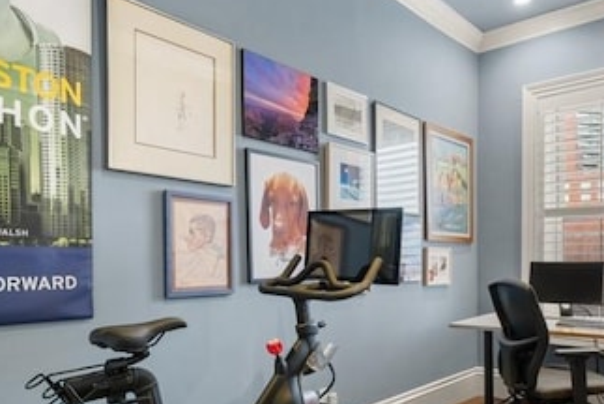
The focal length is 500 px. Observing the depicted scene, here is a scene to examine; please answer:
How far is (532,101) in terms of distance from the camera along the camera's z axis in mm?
3770

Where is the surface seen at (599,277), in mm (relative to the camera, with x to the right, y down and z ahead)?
(1916, 482, 2953)

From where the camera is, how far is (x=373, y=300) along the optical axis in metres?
2.98

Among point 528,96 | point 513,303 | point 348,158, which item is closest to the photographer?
point 513,303

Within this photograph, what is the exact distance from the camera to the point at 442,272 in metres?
3.54

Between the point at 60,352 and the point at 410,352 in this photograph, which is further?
the point at 410,352

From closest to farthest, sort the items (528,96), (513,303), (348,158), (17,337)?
(17,337) < (513,303) < (348,158) < (528,96)

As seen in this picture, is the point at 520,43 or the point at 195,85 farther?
the point at 520,43

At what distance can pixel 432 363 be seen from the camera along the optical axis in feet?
11.1

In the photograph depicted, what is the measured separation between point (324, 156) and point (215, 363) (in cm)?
126

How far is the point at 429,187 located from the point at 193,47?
74.8 inches

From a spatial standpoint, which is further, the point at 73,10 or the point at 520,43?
the point at 520,43

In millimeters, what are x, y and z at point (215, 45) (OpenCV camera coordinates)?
(-353, -663, 2381)

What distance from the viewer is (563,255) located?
3.46 metres

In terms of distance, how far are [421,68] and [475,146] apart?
0.87 metres

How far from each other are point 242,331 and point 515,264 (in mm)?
2391

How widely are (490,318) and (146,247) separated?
2378mm

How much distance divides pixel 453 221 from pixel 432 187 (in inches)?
14.0

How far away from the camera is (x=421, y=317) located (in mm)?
3327

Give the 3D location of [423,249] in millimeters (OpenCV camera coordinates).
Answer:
(870, 343, 3426)

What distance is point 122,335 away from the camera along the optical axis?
1.37m

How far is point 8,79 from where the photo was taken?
1.84m

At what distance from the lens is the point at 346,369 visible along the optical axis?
2.75 meters
